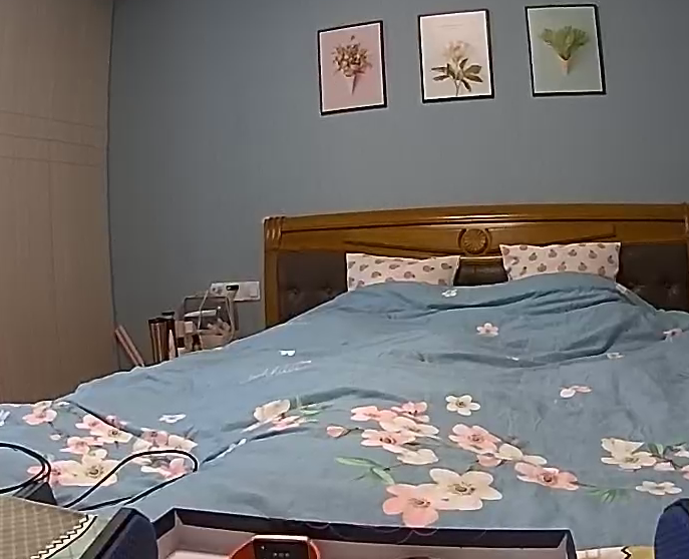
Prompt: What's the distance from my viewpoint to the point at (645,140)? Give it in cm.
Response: 218.5 centimetres

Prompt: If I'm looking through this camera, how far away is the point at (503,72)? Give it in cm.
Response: 236.0 centimetres

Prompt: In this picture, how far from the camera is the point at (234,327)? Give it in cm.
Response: 280.0 centimetres

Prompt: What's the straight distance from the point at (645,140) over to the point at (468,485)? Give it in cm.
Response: 199.1 centimetres

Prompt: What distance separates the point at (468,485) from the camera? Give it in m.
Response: 0.683 metres

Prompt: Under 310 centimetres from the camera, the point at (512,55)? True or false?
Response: true

